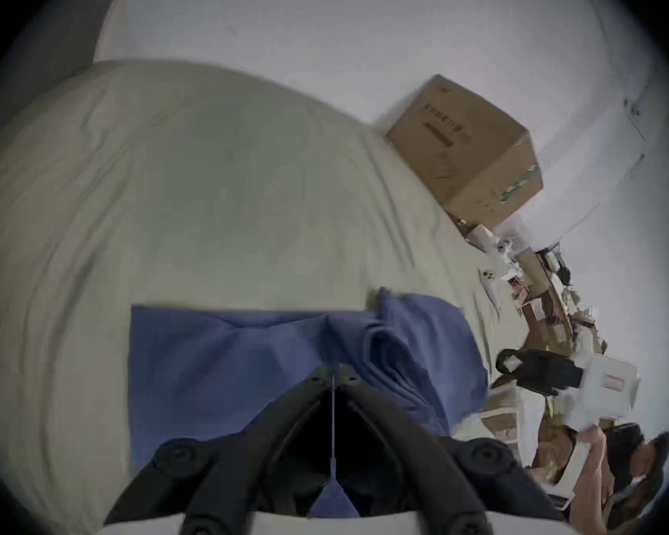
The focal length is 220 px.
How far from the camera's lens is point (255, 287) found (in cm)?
18.9

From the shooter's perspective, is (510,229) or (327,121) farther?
(510,229)

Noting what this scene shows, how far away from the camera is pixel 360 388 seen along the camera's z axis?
0.263ft

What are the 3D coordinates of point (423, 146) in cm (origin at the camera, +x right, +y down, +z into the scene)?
(41.2, -56.1, 87.8)

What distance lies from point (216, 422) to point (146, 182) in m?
0.247

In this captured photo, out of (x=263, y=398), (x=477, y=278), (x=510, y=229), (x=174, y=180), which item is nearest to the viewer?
(x=263, y=398)

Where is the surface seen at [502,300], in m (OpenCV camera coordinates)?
(0.598, 0.112, 0.639)

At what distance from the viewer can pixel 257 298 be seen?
0.604 feet

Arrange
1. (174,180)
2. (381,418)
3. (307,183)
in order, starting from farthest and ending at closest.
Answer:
(307,183) → (174,180) → (381,418)

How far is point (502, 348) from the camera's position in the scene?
42.9cm

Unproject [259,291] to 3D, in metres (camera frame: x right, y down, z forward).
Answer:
(-0.067, 0.021, 0.189)

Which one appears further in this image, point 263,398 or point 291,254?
point 291,254

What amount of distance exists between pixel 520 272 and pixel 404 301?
1.242m

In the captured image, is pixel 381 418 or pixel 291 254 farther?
pixel 291 254

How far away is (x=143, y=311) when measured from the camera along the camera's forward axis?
121 millimetres

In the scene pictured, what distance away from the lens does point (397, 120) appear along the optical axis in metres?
1.014

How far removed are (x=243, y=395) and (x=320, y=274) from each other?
0.146 meters

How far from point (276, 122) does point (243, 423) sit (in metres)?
0.553

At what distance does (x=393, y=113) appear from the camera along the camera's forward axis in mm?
979

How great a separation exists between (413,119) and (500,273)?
0.860 meters

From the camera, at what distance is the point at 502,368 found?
0.219 meters

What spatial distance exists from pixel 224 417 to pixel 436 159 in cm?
104.5

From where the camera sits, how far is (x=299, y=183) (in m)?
0.326
